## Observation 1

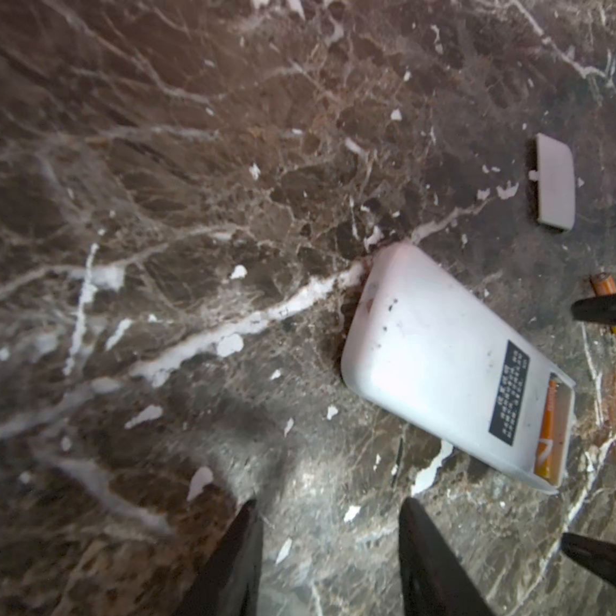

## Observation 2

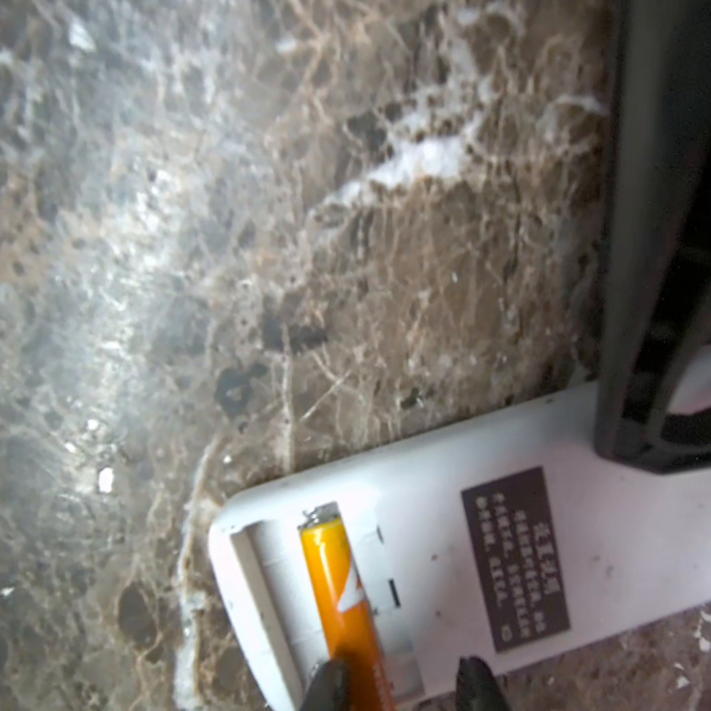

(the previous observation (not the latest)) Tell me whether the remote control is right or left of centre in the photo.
right

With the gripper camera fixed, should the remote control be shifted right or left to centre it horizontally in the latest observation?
left

